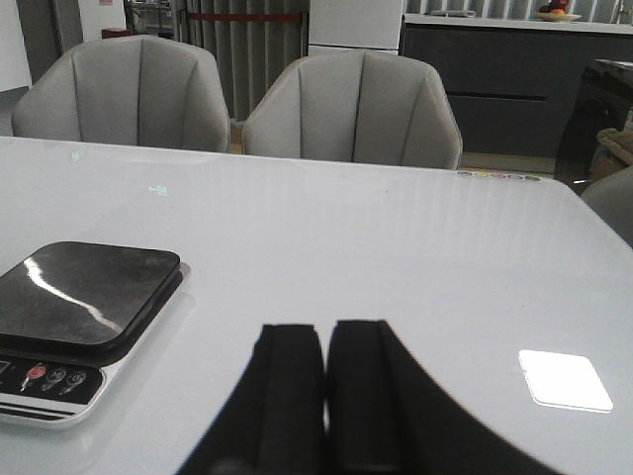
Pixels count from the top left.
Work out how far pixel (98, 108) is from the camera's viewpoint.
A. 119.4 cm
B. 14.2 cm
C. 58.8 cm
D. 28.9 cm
A.
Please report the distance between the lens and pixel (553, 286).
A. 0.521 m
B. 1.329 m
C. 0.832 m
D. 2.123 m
A.
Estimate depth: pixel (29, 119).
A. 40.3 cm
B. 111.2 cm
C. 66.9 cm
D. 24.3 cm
B.
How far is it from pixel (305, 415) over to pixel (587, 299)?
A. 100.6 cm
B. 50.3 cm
B.
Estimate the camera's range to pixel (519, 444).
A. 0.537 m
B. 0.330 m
B.
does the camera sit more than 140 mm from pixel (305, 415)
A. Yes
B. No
B.
